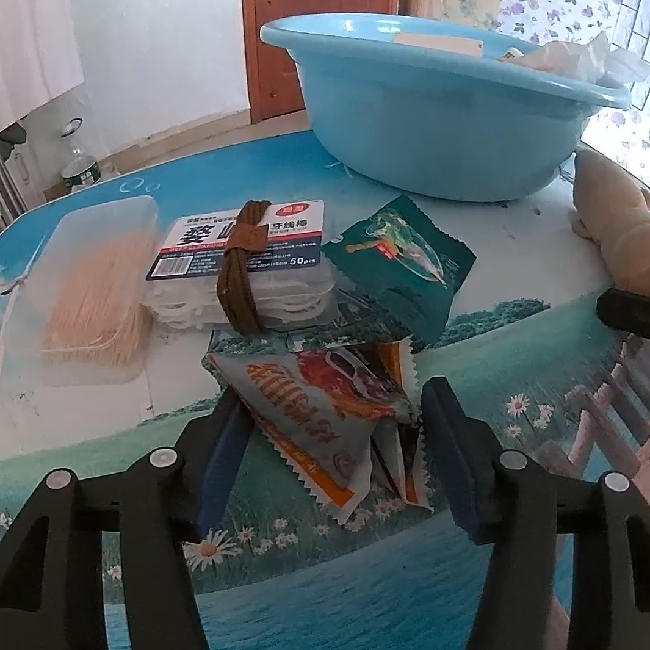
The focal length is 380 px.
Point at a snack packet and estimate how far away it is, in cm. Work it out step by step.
Position in the image: (397, 257)
Opposite edges: (360, 221), (452, 301)
Span in the image = sqrt((452 - 360)**2 + (301 - 221)**2) = 122 px
Actual span ~ 4.7 cm
Depth = focal length * actual span / span in the image = 380 * 4.7 / 122 = 14.6 cm
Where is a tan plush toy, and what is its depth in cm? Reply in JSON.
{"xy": [644, 257], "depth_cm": 13.3}
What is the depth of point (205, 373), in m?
0.134
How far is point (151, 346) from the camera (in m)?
0.142
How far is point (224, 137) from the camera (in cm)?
150.9
